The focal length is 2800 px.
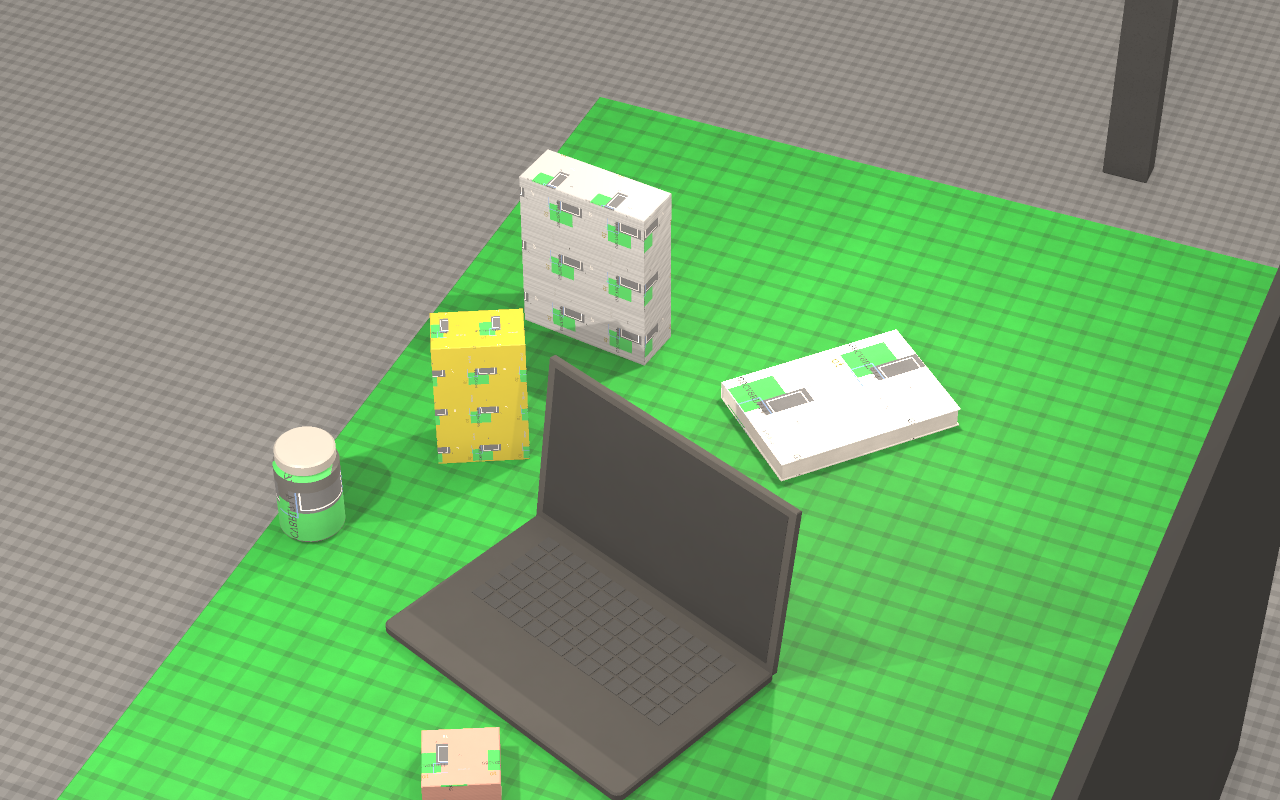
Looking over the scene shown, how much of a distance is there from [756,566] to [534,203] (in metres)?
0.567

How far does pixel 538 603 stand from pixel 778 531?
0.980 ft

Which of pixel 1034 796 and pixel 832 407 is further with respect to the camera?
pixel 832 407

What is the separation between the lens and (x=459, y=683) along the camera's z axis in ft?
9.072

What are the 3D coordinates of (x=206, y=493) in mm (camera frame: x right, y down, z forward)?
(-648, 140, 4184)

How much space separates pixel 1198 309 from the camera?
320.6 centimetres

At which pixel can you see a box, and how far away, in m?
(461,764), 2.659 m

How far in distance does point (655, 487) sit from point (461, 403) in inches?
11.18

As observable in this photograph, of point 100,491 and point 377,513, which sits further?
point 100,491

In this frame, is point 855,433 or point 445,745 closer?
point 445,745

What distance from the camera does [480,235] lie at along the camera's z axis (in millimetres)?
4649

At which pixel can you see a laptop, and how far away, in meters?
(617, 594), 2.849 meters

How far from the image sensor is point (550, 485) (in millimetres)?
2902

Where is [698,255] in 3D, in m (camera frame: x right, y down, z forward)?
(0.069, -0.170, 3.284)

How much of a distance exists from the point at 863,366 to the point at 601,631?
48.7 centimetres

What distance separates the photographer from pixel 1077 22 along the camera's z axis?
5.115 meters

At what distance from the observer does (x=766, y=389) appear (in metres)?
3.069

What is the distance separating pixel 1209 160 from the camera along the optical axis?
15.740ft

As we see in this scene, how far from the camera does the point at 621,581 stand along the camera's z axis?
9.397ft
